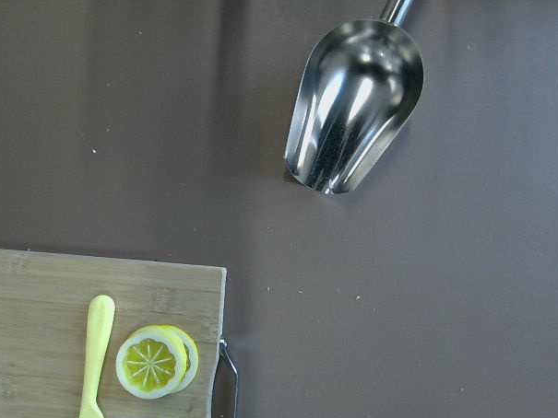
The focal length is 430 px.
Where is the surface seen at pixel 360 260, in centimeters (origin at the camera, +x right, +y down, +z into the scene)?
(7.3, 4.6, 38.5)

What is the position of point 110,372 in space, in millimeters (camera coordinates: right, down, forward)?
(-148, 144, 374)

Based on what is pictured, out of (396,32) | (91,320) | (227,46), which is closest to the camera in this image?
(396,32)

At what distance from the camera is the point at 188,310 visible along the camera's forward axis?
0.37m

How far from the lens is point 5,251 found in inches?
15.05

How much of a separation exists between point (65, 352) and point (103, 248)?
3.78 inches

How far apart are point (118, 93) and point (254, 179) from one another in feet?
0.49

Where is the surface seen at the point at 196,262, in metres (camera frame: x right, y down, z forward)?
(-0.075, 0.049, 0.390)

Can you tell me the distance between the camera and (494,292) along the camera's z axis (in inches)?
14.96

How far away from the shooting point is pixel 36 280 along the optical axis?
1.244ft

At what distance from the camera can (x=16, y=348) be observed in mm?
379

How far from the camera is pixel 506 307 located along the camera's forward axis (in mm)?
379

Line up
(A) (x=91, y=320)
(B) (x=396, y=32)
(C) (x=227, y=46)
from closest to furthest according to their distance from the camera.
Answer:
(B) (x=396, y=32)
(A) (x=91, y=320)
(C) (x=227, y=46)

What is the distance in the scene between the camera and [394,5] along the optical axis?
13.40 inches

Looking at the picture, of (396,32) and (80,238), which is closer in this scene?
(396,32)

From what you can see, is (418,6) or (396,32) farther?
(418,6)

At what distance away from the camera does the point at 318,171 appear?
0.37 metres

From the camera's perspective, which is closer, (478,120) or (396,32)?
(396,32)

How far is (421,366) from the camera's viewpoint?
38.1cm

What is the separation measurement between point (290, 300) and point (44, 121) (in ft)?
0.93

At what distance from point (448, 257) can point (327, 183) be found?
5.01 inches

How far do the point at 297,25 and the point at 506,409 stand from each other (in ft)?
1.29

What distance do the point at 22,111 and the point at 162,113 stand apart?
134mm
